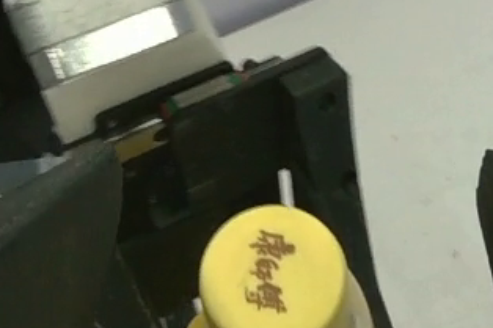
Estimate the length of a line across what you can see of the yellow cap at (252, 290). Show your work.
Physical span ≈ 2.8 cm
Endpoints: (200, 290), (344, 290)
Span in the image = 344 − 200 = 144 px
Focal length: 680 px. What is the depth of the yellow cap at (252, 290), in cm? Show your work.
Depth = focal length × physical span ÷ span in the image = 680 × 2.8 ÷ 144 = 13.2 cm
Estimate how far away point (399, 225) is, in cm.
64.9
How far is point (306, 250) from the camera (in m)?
0.136
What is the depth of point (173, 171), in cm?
21.5
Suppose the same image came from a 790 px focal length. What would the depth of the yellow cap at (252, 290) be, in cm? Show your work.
Depth = focal length × physical span ÷ span in the image = 790 × 2.8 ÷ 144 = 15.4 cm
